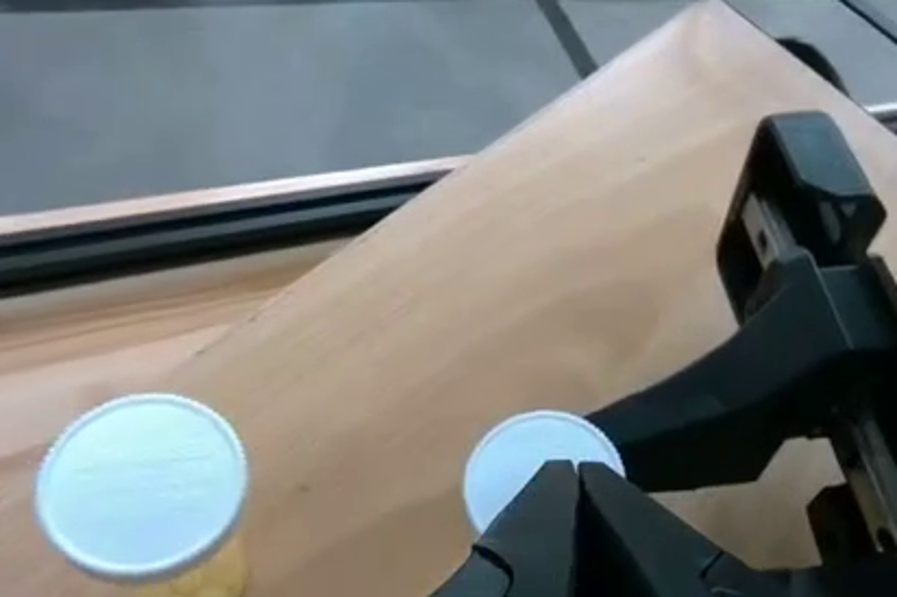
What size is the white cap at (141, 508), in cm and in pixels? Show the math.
Physical size ≈ 2.6 cm
Edge pixels: (141, 395), (141, 580)
Size in pixels = 580 − 395 = 185 px
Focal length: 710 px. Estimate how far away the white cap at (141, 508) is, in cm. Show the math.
Distance from the camera = focal length × physical size ÷ size in pixels = 710 × 2.6 ÷ 185 = 10.0 cm
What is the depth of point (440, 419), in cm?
18.3
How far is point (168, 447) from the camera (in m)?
0.100
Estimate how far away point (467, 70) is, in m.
1.733
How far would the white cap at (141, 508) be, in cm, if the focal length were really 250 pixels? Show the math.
Distance from the camera = focal length × physical size ÷ size in pixels = 250 × 2.6 ÷ 185 = 3.5 cm
